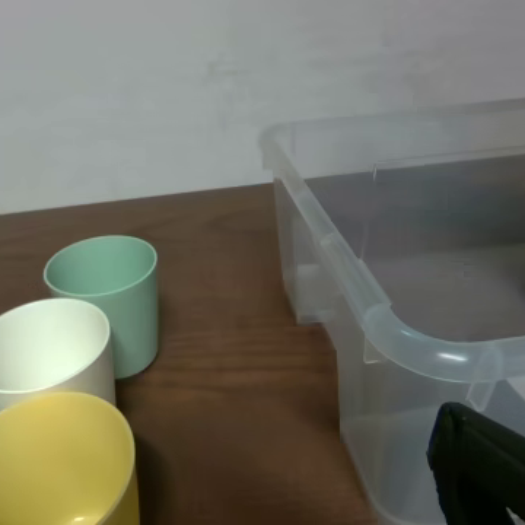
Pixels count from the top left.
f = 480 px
Find the distance between the yellow cup at (56, 442) and the camera. I need it in centimetres.
22.7 centimetres
To get my fingers lined up with the yellow cup at (56, 442), which way and how far do I move sideways, in centimetres?
6.6 centimetres to the left
